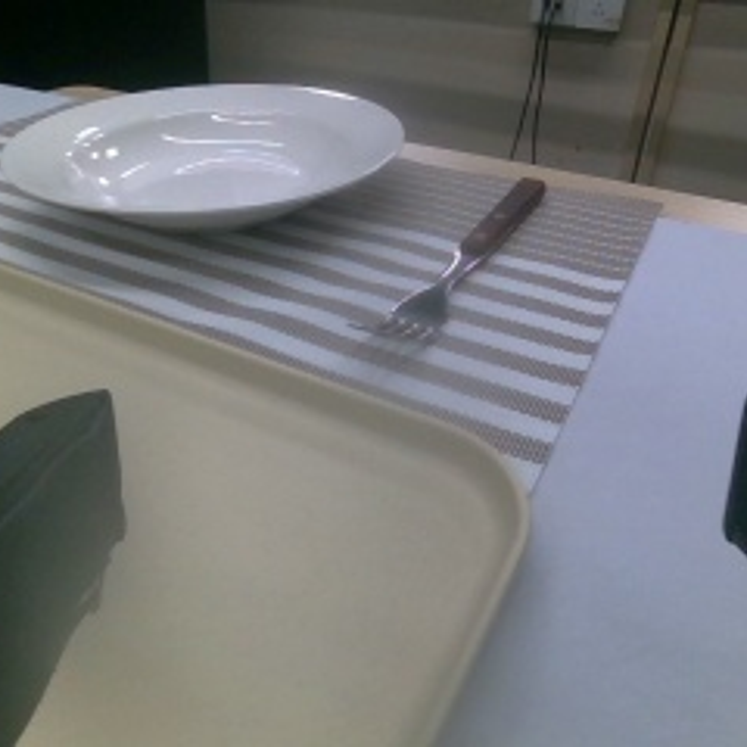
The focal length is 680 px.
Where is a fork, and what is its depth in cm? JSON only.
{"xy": [415, 319], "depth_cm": 28.1}
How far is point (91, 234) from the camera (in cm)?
34.4
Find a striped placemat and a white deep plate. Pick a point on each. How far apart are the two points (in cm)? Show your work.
Striped placemat: pixel (266, 287), depth ≈ 30.0 cm
White deep plate: pixel (206, 157), depth ≈ 42.1 cm
Gap across the image ≈ 11.1 cm
Depth gap = 42.1 - 30.0 = 12.1 cm
Total distance = sqrt(gap across the image^2 + depth gap^2) = sqrt(11.1^2 + 12.1^2) = 16.4 cm
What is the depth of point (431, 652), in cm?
15.6
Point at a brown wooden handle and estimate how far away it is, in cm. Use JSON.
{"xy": [499, 225], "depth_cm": 33.9}
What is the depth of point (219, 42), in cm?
163.9
